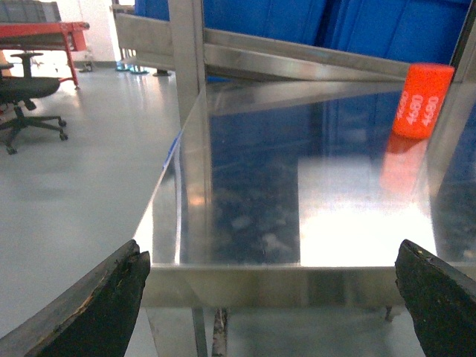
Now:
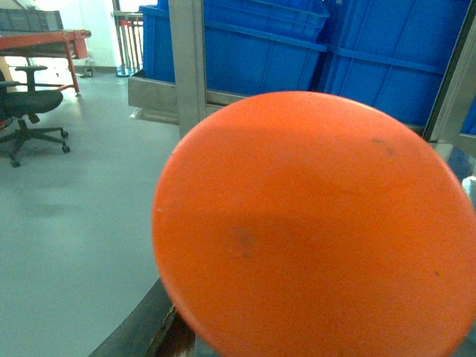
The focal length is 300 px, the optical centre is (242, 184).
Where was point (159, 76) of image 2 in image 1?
[152, 16]
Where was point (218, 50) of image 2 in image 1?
out of view
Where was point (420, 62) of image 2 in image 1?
out of view
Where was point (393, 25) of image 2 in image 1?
out of view
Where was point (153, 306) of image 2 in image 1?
on the gripper
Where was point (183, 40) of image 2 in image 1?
out of view
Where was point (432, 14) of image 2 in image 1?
out of view
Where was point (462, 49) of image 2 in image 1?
out of view
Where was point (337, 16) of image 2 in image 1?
out of view
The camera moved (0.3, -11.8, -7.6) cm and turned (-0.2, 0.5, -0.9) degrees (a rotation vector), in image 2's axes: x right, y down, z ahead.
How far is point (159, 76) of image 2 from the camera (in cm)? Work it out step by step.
Same point in image 1: (152, 16)
Lens distortion: small
With the camera's turn undone = (152, 16) rotated by (0.2, -0.5, 0.9) degrees = (152, 13)
Parallax in y = 13 - 76 = -63 px
Pixels from centre = 13 - 184 = -171 px
Depth = (focal length × move down - pixels from centre × move ahead) / parallax = (300 × (-11.8) - (-171) × (-7.6)) / (-63) = (-3540 - 1299.6) / (-63) = -4839.6 / (-63) = 76.8 cm
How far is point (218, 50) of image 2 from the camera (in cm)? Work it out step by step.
Same point in image 1: out of view, so can't triangulate
Estimated depth ≈ 76.4 cm
